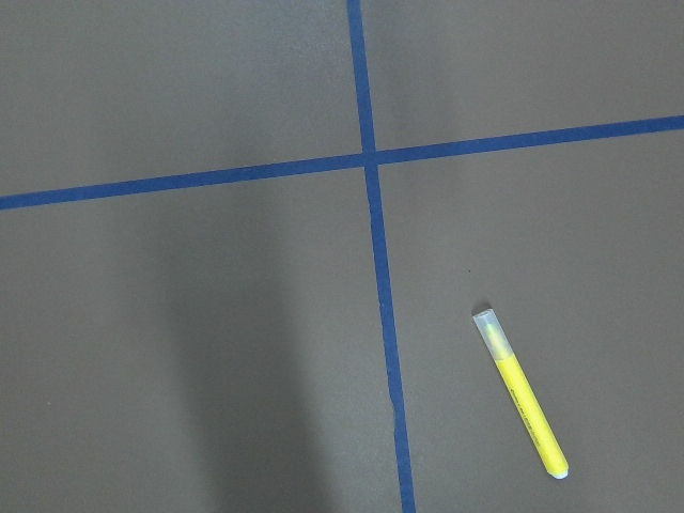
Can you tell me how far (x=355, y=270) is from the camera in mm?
371

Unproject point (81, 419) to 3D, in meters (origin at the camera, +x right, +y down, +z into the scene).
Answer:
(-0.201, 0.127, 0.379)

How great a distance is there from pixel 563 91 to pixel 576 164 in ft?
0.179

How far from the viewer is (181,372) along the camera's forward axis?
37.7 cm

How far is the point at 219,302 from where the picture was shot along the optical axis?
374mm

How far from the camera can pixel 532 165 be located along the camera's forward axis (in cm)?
36.6

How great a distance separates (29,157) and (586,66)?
0.423m

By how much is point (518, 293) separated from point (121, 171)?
0.313 m

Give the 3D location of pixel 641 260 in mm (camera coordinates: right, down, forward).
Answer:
(223, 4, 366)

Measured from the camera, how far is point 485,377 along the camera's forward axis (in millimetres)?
371

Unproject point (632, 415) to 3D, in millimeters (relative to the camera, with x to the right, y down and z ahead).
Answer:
(218, 121, 369)

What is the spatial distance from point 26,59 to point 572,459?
1.680 feet

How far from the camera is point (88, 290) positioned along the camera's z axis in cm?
37.6

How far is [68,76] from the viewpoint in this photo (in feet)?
1.220

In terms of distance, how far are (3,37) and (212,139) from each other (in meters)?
0.177

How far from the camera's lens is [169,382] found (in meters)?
0.377

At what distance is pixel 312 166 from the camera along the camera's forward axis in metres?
0.370

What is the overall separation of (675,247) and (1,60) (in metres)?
0.526
